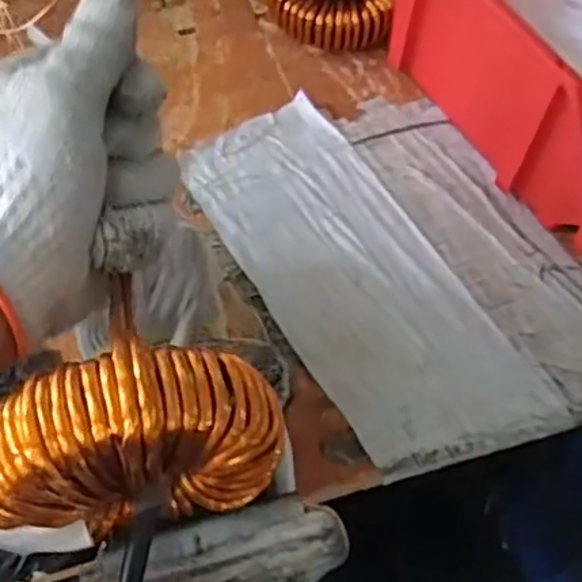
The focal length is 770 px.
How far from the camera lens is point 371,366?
0.484 meters

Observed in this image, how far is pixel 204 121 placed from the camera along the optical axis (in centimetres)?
58.9

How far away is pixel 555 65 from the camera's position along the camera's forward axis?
0.476m

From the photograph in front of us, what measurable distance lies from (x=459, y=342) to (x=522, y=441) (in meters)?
0.072

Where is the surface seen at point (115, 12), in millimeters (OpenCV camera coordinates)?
(-71, -112, 314)

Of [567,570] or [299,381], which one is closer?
[299,381]

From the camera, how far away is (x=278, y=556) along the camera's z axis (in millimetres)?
299

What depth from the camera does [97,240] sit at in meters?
0.302

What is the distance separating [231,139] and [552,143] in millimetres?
224

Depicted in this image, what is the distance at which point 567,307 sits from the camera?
1.695ft

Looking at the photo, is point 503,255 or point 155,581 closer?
point 155,581

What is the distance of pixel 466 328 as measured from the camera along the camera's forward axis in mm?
500

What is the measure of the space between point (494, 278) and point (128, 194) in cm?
29.0

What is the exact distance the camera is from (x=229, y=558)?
29.7 cm

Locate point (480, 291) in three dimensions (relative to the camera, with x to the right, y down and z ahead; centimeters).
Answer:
(12.4, 0.1, 51.6)

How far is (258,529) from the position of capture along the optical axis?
0.987 ft

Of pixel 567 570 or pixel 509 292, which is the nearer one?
pixel 509 292

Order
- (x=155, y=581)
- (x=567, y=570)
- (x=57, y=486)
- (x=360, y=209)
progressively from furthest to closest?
1. (x=567, y=570)
2. (x=360, y=209)
3. (x=155, y=581)
4. (x=57, y=486)

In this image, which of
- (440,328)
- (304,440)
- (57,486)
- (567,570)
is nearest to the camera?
(57,486)

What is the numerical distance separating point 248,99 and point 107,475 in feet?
1.365

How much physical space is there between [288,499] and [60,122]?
170 mm

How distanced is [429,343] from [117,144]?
254 mm

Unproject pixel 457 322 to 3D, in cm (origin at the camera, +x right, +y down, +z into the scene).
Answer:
(10.7, 2.1, 50.2)
